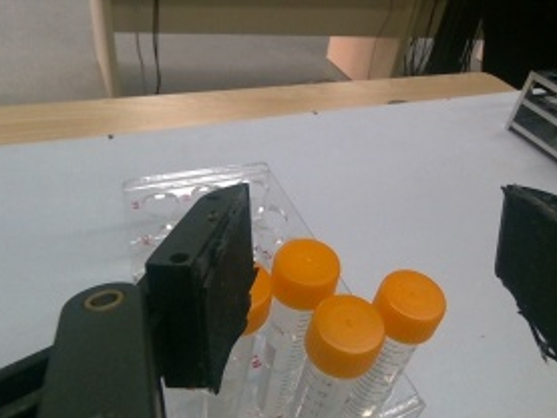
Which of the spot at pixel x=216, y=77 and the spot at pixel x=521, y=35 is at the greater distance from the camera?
The spot at pixel x=216, y=77.
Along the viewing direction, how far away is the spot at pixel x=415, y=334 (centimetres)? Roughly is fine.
~12 centimeters.
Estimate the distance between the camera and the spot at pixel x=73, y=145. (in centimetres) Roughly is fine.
~37 centimeters.
